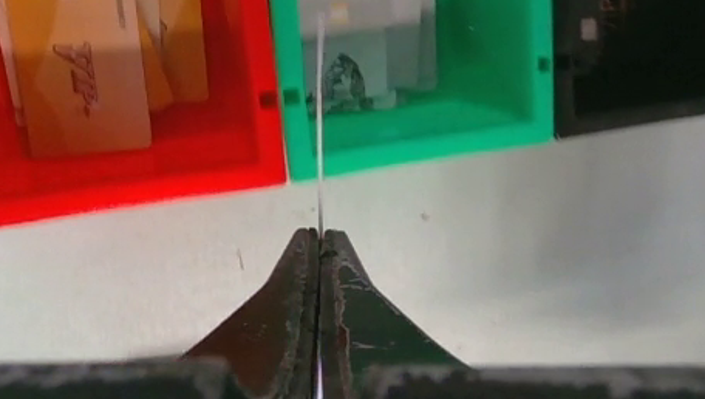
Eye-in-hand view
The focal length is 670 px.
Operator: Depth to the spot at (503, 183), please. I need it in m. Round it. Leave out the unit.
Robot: 0.39
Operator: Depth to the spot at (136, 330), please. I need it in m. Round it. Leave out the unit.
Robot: 0.34
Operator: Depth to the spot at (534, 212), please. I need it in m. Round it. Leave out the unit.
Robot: 0.40
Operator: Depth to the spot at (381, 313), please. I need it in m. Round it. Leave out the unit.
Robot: 0.10
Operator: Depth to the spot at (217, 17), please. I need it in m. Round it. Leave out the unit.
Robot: 0.31
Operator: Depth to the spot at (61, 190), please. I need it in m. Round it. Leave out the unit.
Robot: 0.24
